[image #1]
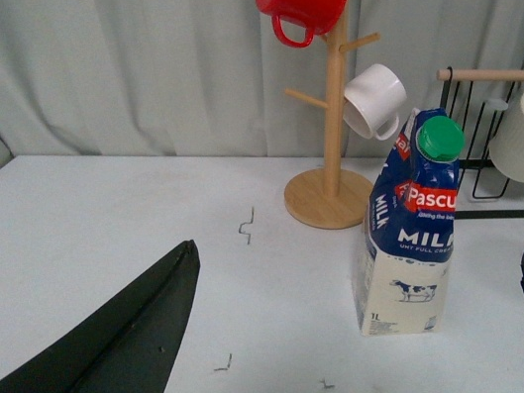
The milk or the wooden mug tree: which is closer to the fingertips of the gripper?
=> milk
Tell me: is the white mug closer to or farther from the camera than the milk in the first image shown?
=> farther
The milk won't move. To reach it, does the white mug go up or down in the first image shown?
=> down
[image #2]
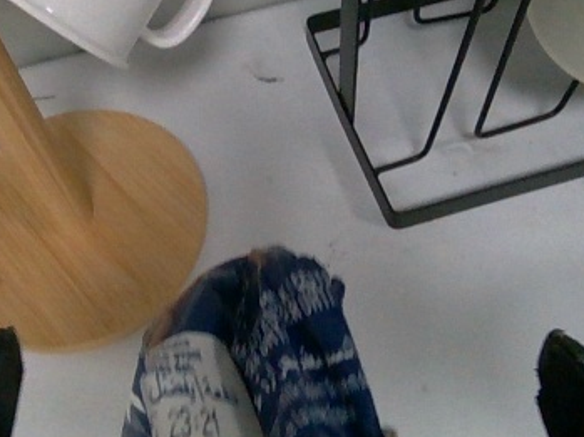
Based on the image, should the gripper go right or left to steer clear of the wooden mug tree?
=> right
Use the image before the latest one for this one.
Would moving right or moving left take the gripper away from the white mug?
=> left
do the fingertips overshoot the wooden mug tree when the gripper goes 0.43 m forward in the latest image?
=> Yep
